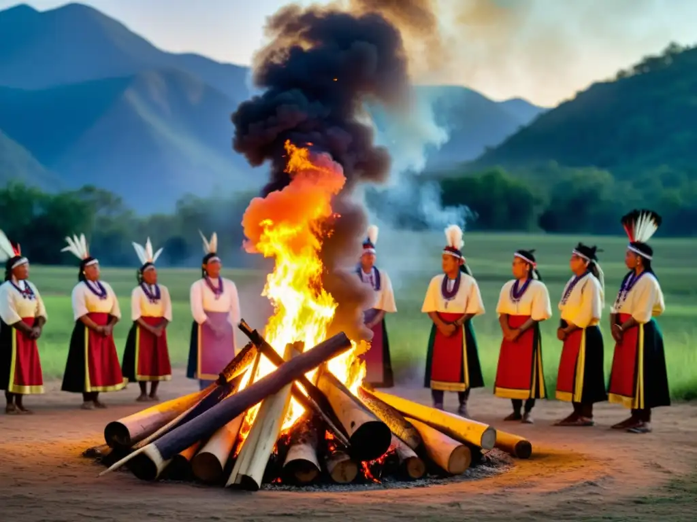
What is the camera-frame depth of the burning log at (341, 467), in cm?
644.5
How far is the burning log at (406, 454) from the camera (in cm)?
674.6
